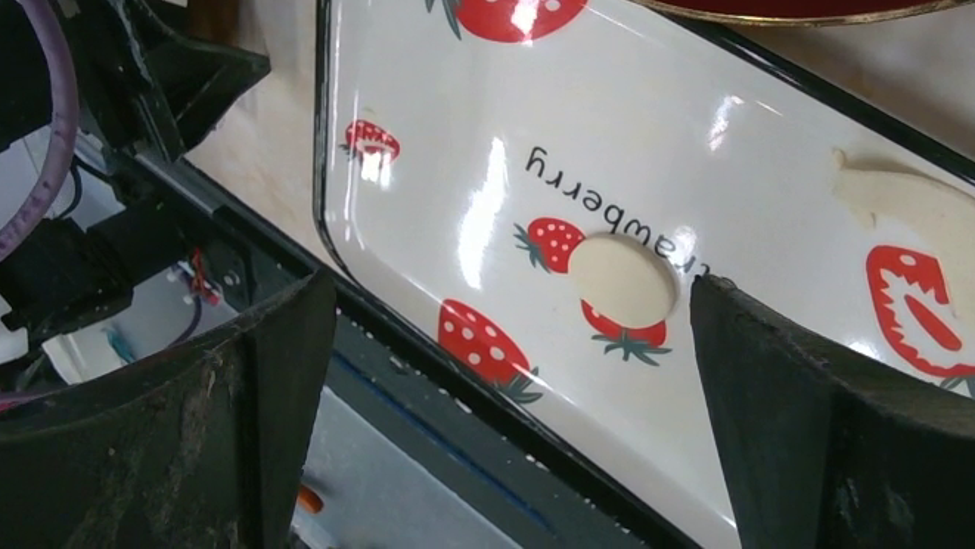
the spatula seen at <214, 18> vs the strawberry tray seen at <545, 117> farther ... spatula
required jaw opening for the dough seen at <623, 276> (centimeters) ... 5
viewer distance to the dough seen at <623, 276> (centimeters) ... 29
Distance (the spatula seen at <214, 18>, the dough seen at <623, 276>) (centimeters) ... 29
